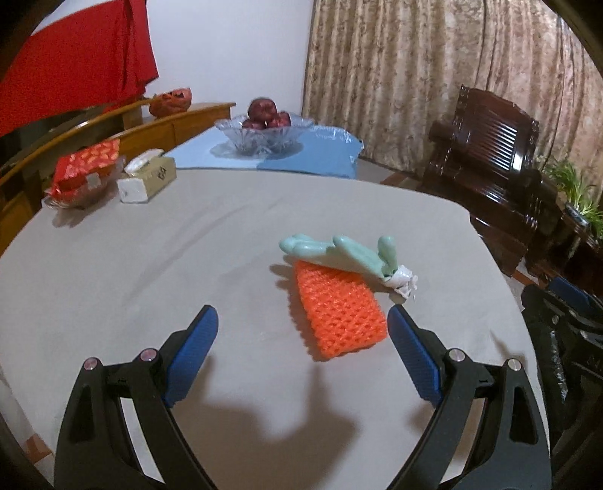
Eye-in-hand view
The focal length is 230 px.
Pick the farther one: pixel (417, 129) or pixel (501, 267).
pixel (417, 129)
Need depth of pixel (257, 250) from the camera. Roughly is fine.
29 centimeters
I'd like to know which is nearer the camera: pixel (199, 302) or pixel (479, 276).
pixel (199, 302)
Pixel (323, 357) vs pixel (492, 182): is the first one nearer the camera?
yes
